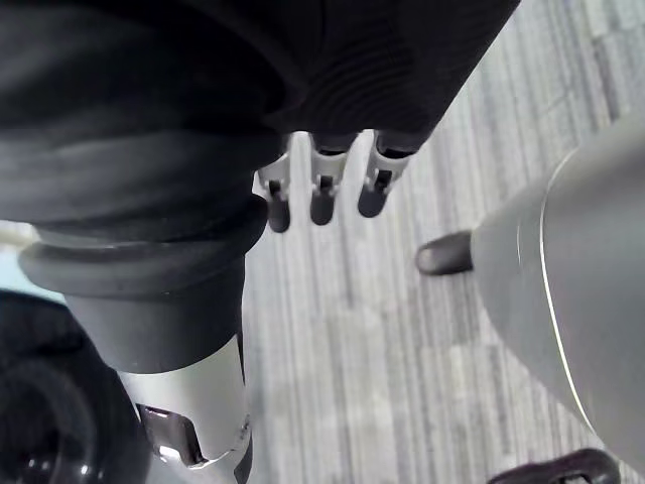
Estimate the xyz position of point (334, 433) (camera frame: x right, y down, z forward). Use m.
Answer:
(0.043, 0.373, 0.633)

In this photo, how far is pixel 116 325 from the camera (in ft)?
0.20

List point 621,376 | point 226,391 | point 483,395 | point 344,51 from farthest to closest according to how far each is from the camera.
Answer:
point 483,395 → point 621,376 → point 226,391 → point 344,51

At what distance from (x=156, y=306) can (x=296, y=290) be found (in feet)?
2.04

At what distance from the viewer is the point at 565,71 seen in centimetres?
49.4

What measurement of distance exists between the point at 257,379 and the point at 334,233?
392mm

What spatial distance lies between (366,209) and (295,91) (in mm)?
136

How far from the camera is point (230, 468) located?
0.328ft

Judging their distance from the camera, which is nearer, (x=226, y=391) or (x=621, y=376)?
(x=226, y=391)

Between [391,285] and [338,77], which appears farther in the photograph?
[391,285]

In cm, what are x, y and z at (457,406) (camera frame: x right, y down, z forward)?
(25.6, 27.2, 54.0)

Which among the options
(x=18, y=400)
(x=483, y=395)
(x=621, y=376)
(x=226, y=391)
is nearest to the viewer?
(x=226, y=391)

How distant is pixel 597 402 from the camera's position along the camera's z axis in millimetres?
169

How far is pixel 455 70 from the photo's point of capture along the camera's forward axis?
0.08 meters

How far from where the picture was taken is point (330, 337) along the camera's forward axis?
644mm

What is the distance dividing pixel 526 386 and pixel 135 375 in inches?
24.11

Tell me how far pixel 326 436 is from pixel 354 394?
0.12m

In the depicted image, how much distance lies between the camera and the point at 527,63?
516mm

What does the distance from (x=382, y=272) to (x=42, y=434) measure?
0.59 m

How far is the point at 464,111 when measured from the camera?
55.3 cm

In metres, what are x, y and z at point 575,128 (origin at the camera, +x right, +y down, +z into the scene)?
(0.426, -0.203, 0.486)

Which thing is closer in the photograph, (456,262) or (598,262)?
(598,262)

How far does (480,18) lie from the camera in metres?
0.06
